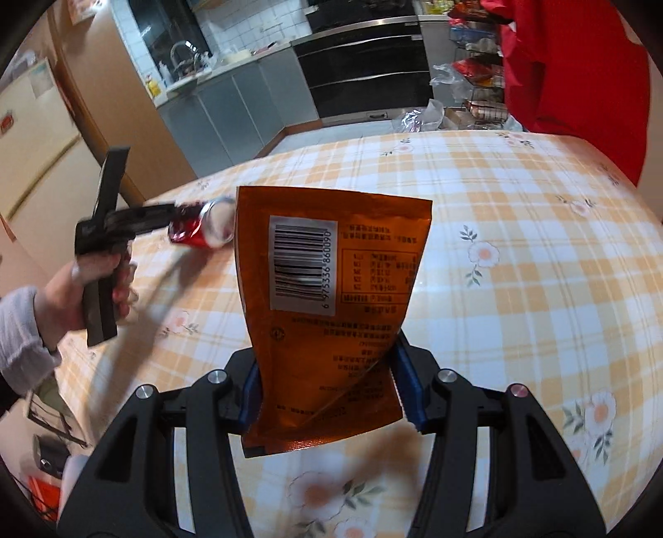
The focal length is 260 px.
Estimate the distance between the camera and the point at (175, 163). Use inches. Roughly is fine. 38
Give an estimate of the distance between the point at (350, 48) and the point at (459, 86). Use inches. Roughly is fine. 34
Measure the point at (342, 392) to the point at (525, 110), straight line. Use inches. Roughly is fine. 29
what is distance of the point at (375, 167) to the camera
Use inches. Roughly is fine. 13
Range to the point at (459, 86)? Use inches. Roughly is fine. 37
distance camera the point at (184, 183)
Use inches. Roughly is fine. 41
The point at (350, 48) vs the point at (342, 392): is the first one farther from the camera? yes
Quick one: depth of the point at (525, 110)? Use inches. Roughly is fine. 16
